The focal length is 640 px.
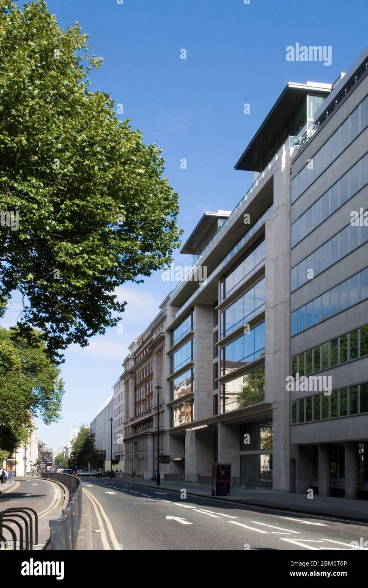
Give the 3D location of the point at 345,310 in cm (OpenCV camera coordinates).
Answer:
(834, 84, 3303)

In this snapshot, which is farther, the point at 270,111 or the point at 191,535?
the point at 270,111

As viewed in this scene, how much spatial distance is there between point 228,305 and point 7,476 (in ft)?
107

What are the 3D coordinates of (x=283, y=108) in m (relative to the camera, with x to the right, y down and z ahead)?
(6.95, -12.98, 44.62)

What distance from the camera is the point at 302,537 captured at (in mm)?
13930

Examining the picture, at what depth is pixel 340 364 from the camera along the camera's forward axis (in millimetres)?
33500

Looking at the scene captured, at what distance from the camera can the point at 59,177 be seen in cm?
1889

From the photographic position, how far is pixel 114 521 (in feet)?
59.5

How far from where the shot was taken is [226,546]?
476 inches

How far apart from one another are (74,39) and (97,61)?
197 centimetres

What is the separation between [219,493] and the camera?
114 ft

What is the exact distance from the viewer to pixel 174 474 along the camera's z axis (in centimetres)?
6825

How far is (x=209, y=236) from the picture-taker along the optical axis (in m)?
67.5

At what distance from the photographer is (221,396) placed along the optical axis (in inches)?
2148

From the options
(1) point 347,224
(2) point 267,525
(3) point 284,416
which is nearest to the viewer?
(2) point 267,525

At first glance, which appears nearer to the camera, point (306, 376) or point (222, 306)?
point (306, 376)

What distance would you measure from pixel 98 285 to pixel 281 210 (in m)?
22.7

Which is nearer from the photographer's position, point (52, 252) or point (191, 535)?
point (191, 535)

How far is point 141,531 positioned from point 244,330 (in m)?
33.6

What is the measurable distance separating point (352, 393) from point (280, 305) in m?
10.8

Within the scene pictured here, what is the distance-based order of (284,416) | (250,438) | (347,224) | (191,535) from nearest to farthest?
(191,535) → (347,224) → (284,416) → (250,438)

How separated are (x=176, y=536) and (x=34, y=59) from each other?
1383 cm

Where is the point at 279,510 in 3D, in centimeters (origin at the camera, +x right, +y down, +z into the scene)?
(370, 841, 2480)
